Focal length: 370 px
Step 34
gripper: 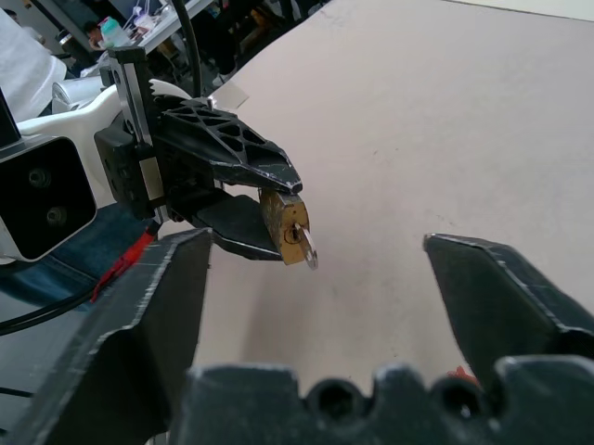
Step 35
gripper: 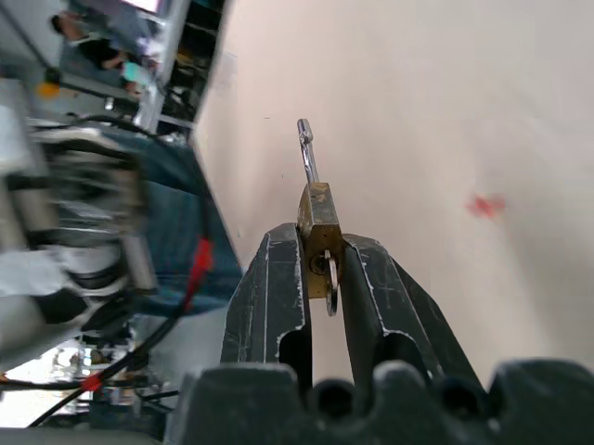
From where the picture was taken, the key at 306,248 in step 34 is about 0.12 metres away.
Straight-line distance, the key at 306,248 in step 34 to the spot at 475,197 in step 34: 0.14 metres.
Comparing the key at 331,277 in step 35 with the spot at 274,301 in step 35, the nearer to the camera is the spot at 274,301 in step 35.
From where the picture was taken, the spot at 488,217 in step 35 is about 0.13 metres away.
